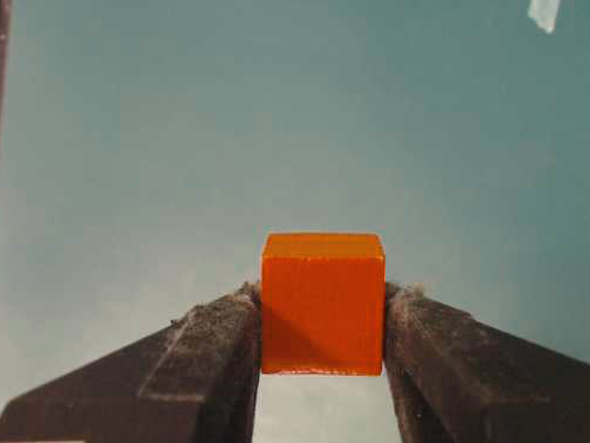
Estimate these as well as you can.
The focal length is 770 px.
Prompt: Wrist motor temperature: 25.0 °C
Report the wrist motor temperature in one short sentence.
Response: The wrist motor temperature is 25.0 °C.

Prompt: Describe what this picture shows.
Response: An orange block is held between two dark, worn gripper fingers above a smooth blue-green surface.

Prompt: distance camera the orange block at (x=322, y=303)
(in meters) Format: JSON
Response: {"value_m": 0.13}

Prompt: What distance is pixel (x=177, y=11) from the camera at? (in meters) Format: JSON
Response: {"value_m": 0.34}

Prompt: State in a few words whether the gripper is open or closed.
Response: Closed around a block

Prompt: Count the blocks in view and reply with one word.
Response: One

